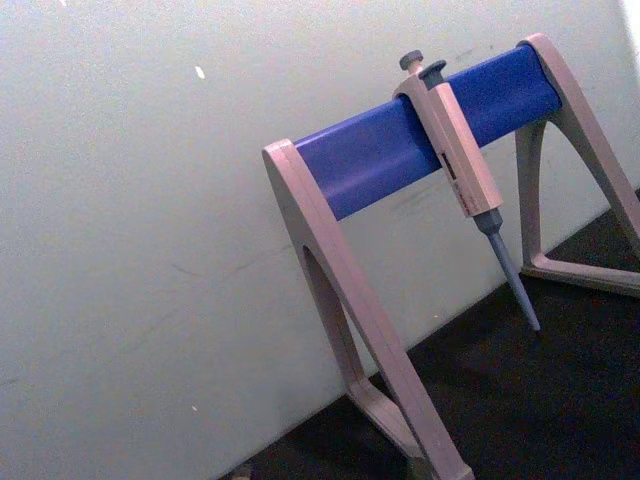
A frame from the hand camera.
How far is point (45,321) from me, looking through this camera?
12.9 in
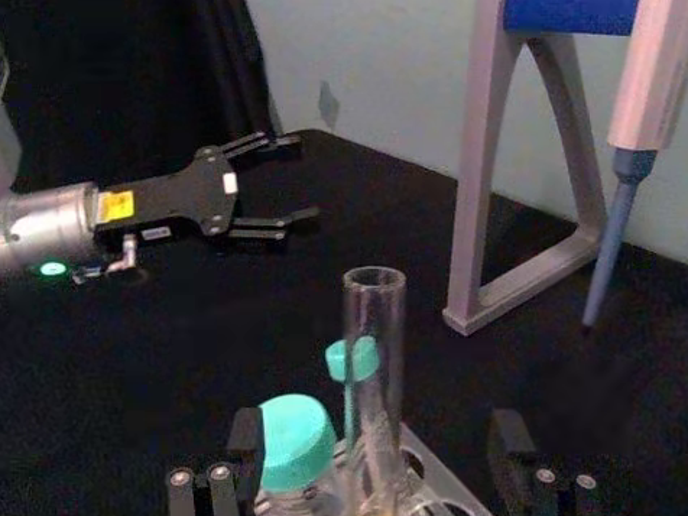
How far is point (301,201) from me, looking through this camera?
26.6 in
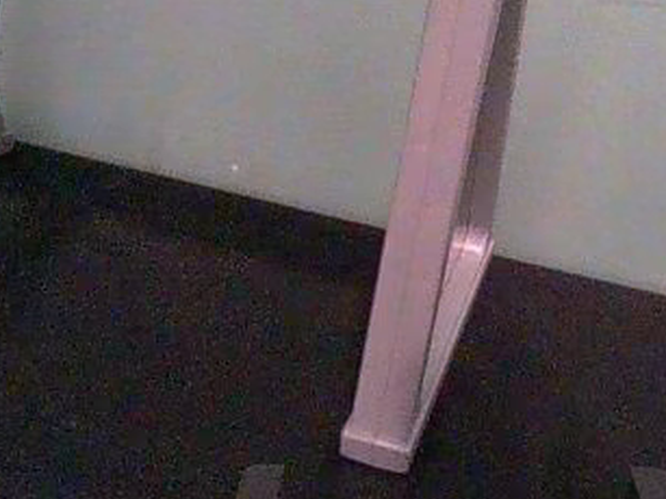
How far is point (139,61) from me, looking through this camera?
18.7 in
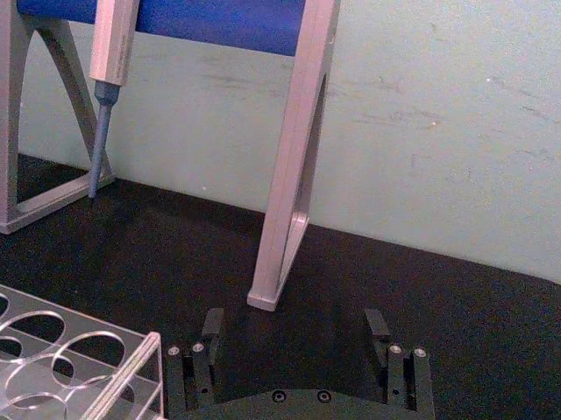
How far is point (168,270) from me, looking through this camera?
13.1 in
